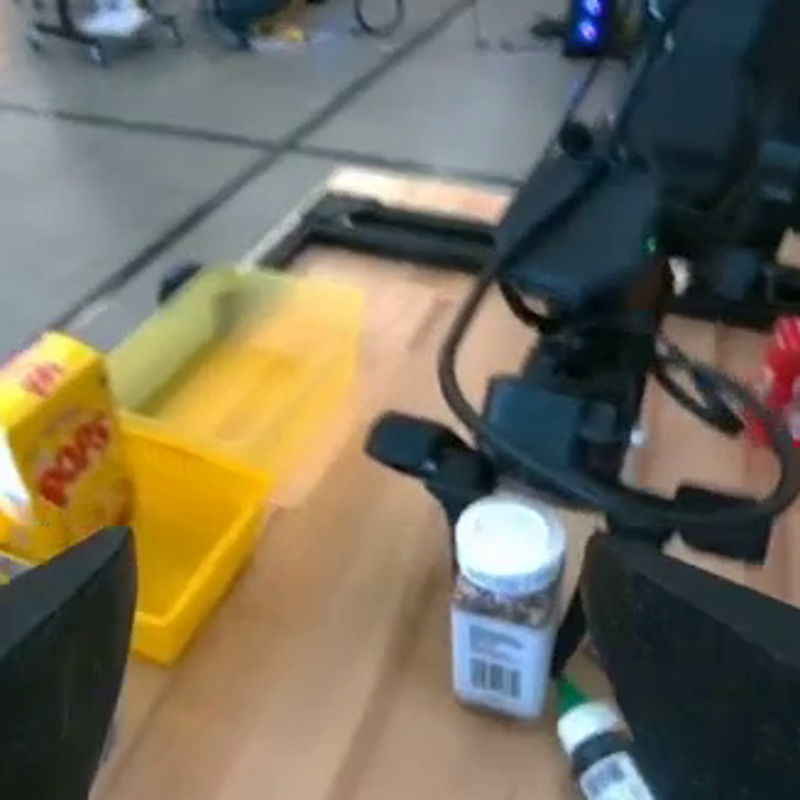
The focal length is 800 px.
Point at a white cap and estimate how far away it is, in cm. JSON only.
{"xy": [510, 537], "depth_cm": 32.5}
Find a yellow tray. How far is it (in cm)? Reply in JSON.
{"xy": [199, 490], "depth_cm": 46.2}
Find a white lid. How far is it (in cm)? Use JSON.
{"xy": [590, 720], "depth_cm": 35.0}
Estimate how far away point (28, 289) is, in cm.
238.0
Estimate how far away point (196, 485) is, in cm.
46.1
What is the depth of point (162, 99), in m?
3.599
